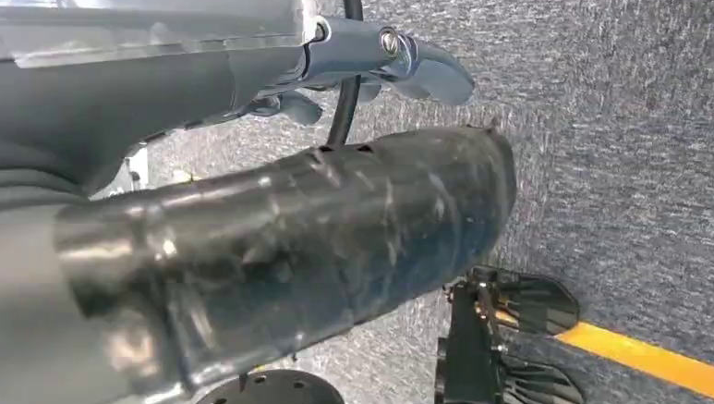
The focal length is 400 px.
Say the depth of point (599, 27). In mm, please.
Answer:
The depth is 525 mm.
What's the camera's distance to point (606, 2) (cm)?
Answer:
Looks like 51.4 cm.
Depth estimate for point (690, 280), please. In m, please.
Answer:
Its depth is about 0.518 m.
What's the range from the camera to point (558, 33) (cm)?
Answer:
Roughly 55.9 cm from the viewpoint.
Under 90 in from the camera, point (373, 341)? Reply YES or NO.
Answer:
YES
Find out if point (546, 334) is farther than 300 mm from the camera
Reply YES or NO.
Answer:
YES
